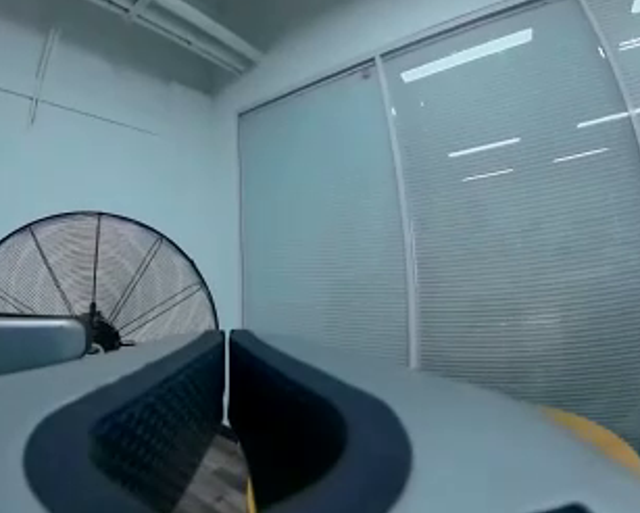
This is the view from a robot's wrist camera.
measured depth of the surface at (359, 115)	1.71 meters
the surface at (453, 1) z-depth	1.39 meters
the surface at (101, 182) z-depth	1.44 meters
